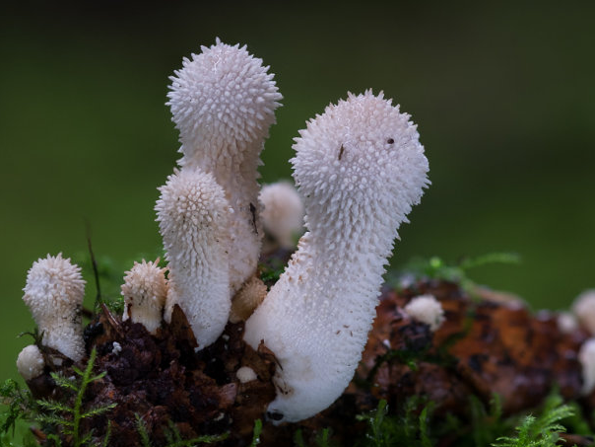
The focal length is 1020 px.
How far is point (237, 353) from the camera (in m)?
0.141
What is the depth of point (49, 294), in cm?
13.5
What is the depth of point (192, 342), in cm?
13.8
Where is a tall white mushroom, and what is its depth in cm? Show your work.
Location: (339, 248)
Edge pixels: (292, 419), (380, 94)
Size in the image = sqrt((380 - 292)**2 + (419 - 94)**2) = 337 px
Real size ~ 4.5 cm
Distance from the camera = focal length * real size / size in the image = 1020 * 4.5 / 337 = 13.6 cm
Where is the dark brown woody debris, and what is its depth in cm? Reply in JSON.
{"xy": [388, 374], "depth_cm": 15.7}
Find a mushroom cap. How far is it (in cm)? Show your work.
Location: (360, 164)
Edge pixels: (315, 230), (398, 107)
Size in the image = sqrt((398 - 315)**2 + (230 - 107)**2) = 148 px
Real size ~ 1.9 cm
Distance from the camera = focal length * real size / size in the image = 1020 * 1.9 / 148 = 13.1 cm
